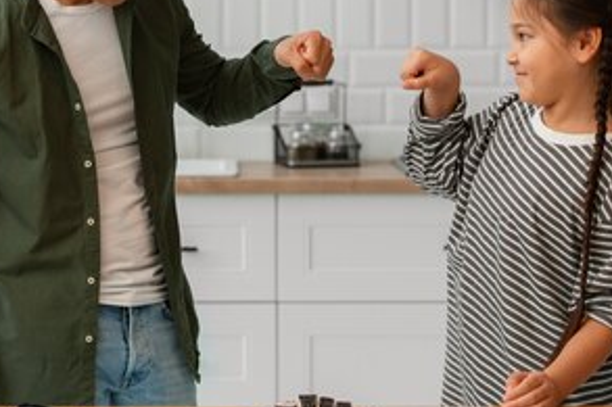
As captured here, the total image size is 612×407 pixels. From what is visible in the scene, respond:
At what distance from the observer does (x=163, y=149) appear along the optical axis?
2715 millimetres

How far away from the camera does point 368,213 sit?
4.25m

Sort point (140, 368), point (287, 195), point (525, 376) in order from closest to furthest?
1. point (525, 376)
2. point (140, 368)
3. point (287, 195)

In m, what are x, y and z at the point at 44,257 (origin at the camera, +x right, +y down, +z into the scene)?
(-0.39, 0.08, 2.62)

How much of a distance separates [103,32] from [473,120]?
0.58 meters

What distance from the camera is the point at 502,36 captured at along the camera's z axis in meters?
4.85

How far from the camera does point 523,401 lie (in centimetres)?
225

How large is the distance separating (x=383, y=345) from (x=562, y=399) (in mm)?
1932

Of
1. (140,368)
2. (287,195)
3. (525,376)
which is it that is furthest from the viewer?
(287,195)

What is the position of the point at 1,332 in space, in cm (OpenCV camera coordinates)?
(-47, 20, 267)

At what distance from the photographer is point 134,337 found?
8.74 feet

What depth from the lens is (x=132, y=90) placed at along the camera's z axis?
2689 millimetres

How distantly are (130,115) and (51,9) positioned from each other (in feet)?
0.67

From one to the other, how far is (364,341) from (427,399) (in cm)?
21

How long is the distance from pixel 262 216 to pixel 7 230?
163 centimetres

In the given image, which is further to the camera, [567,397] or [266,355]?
[266,355]

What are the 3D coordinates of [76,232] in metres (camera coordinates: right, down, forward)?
(-0.35, 0.04, 2.63)

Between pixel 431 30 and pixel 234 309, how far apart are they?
1090 mm

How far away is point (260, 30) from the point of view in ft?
15.8

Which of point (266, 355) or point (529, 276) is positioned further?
point (266, 355)

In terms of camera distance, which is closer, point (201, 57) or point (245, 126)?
point (201, 57)

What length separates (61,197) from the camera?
8.57 ft

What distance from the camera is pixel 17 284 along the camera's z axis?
2.64 m
